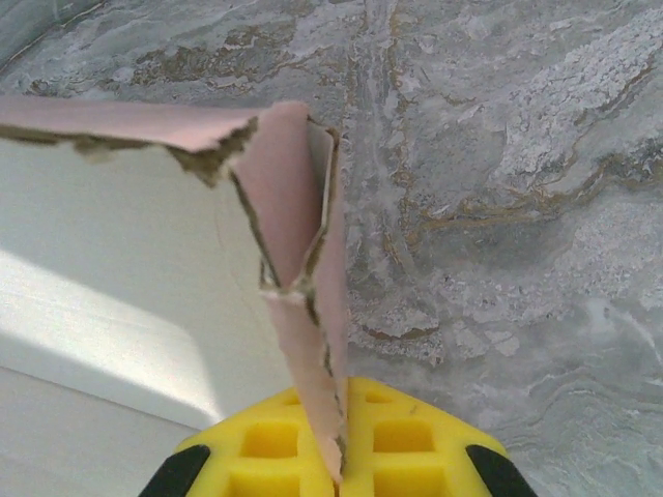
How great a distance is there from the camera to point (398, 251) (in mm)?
224

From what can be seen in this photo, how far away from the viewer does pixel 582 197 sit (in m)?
0.21

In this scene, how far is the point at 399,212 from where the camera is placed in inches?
8.96

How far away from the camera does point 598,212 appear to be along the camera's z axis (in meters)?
0.20

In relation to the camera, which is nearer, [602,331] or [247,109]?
[602,331]

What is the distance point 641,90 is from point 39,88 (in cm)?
39.8

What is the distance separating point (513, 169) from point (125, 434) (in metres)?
0.23

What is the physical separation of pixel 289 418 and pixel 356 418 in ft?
0.04

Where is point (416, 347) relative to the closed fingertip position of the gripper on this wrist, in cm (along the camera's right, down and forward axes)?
(4.3, 1.6, 11.9)

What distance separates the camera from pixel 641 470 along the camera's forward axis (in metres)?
0.18

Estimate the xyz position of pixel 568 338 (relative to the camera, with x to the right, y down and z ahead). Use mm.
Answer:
(116, 44, 198)

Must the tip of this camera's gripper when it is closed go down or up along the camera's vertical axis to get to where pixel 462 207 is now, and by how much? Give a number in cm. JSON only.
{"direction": "up", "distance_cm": 5.8}

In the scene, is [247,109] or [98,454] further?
[247,109]

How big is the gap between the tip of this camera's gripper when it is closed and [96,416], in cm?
12.9

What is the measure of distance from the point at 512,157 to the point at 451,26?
0.298ft

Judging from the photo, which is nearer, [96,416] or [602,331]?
[96,416]

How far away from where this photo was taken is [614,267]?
0.653 ft

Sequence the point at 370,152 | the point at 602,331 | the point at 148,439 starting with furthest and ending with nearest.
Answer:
the point at 370,152 → the point at 602,331 → the point at 148,439

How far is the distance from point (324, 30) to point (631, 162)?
193mm

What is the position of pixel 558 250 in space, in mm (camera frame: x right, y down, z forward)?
(116, 1, 206)

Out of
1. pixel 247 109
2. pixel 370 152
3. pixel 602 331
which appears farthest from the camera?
pixel 247 109

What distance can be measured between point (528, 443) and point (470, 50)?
0.707ft

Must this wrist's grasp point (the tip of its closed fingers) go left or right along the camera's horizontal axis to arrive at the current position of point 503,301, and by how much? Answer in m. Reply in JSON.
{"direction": "right", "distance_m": 0.087}

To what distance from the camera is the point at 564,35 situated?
225 mm

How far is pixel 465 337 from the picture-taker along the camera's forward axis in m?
0.21

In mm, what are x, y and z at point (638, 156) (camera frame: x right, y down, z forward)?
(157, -47, 206)

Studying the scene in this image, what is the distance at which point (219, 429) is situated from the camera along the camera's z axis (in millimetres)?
70
